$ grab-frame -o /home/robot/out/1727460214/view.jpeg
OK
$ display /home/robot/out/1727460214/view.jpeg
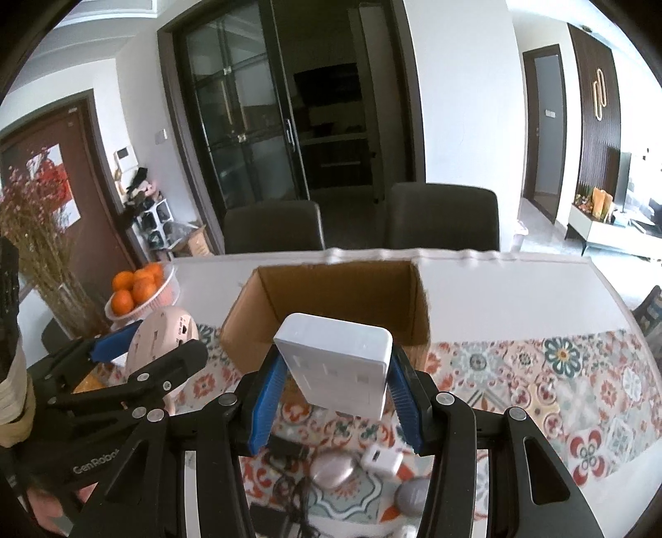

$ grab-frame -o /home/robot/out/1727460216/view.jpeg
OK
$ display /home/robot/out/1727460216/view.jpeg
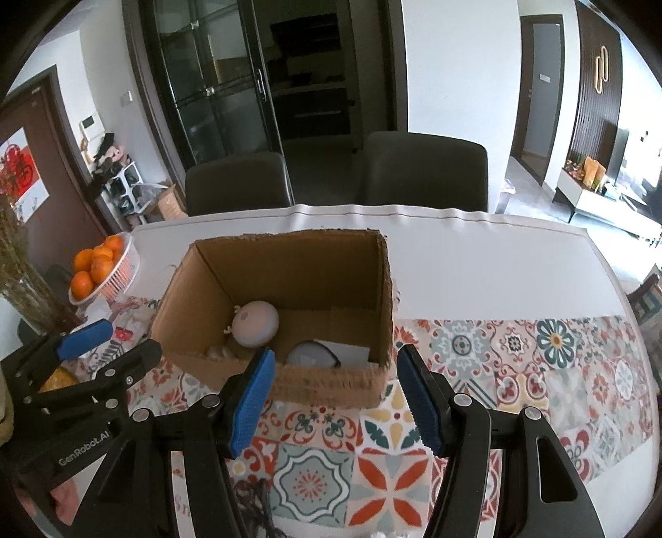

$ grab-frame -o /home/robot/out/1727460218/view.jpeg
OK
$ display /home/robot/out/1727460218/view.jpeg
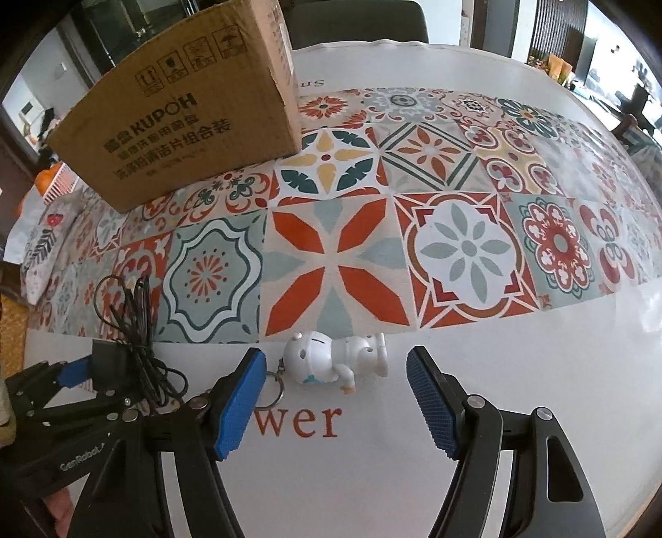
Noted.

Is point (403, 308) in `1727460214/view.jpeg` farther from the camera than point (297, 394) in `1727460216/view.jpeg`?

yes

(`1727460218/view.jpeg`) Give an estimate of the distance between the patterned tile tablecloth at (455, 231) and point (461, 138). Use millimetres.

116

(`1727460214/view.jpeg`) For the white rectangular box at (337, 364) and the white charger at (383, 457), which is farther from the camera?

white charger

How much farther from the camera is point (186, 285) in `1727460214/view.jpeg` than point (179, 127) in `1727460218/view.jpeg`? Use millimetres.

527

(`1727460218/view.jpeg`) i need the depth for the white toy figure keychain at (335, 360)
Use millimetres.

114

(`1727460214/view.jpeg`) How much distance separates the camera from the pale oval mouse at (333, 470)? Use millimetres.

241

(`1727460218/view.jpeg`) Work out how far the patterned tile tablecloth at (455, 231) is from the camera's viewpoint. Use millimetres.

155

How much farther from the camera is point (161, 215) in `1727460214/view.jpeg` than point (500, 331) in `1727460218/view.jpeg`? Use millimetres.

1492

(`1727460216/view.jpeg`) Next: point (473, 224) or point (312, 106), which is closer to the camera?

point (473, 224)

